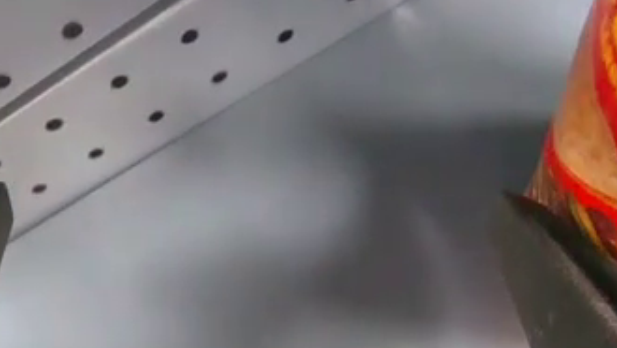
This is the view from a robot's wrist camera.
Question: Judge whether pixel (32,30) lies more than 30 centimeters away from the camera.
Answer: no

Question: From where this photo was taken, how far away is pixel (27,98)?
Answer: approx. 16.6 centimeters

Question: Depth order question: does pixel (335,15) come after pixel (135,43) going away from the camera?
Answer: yes

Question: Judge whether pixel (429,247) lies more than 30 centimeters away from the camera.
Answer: no

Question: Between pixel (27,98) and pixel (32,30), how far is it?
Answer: approx. 2.3 centimeters

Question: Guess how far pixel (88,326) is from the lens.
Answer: approx. 19.5 centimeters

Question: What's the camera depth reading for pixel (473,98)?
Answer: approx. 19.6 centimeters

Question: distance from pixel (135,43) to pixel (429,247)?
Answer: approx. 10.3 centimeters

